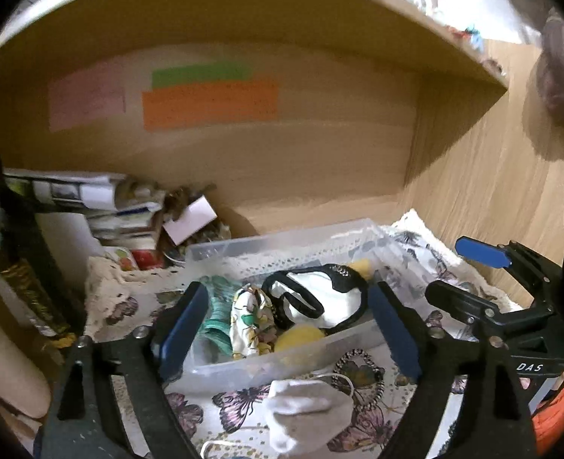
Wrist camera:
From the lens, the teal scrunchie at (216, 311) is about 207 mm away.
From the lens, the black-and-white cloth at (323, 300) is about 249 mm away.
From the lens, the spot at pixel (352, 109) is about 364 mm away.
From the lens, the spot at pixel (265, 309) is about 216 mm away.
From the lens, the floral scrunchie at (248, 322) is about 185 mm away.
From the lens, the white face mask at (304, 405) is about 139 mm away.
